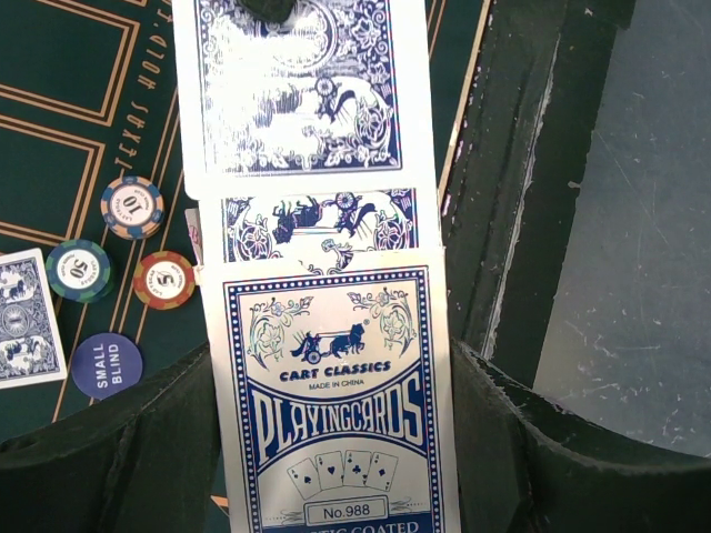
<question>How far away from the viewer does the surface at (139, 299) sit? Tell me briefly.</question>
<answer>About 0.343 meters from the camera.</answer>
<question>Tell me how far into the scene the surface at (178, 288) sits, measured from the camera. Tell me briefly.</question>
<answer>Depth: 0.332 meters.</answer>
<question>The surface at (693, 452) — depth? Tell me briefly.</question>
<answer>0.412 meters.</answer>
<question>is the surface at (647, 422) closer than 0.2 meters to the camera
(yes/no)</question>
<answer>No</answer>
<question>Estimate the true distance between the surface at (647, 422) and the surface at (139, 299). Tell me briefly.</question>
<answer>My estimate is 0.428 meters.</answer>
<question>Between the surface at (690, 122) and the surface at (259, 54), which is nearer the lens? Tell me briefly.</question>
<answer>That's the surface at (259, 54).</answer>
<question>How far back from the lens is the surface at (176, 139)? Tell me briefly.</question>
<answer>Maybe 0.349 meters.</answer>
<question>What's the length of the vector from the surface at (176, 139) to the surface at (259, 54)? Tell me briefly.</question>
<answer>I'd say 0.250 meters.</answer>
